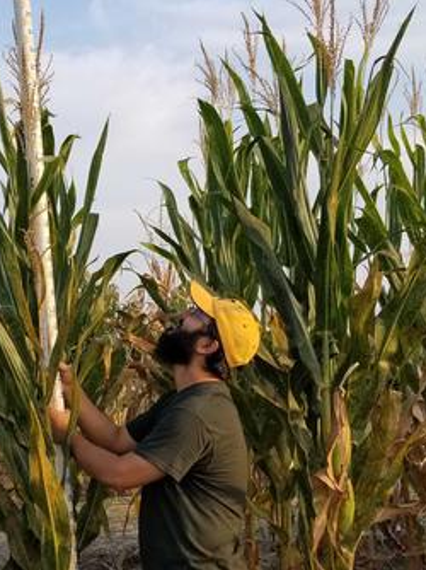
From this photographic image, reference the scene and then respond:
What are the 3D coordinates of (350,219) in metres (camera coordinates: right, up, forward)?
(0.47, 0.22, 4.12)

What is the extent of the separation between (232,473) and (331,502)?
1.19 ft

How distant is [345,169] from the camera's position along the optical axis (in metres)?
4.03

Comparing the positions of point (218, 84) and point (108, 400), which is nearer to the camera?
point (108, 400)

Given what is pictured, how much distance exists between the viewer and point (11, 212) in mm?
3813

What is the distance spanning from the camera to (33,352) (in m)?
3.75

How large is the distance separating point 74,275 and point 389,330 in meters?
1.09

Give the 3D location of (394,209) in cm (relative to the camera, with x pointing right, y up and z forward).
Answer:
(79, 32, 524)

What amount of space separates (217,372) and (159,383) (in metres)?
0.82

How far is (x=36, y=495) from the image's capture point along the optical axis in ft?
12.0

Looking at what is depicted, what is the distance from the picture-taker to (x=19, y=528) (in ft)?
12.5

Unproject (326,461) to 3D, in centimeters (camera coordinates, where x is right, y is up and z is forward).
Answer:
(38, -60, 395)

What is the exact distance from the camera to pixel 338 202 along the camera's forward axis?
158 inches

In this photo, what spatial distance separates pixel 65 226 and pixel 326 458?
1.18 m

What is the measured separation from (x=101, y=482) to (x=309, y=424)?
0.78m

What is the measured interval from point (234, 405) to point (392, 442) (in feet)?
1.84

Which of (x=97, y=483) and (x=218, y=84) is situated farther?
(x=218, y=84)

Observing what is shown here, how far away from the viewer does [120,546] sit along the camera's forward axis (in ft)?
20.9

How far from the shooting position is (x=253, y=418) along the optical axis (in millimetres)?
4304

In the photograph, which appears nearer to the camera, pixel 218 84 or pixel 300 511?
pixel 300 511

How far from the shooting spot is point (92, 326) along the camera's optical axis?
12.8 feet
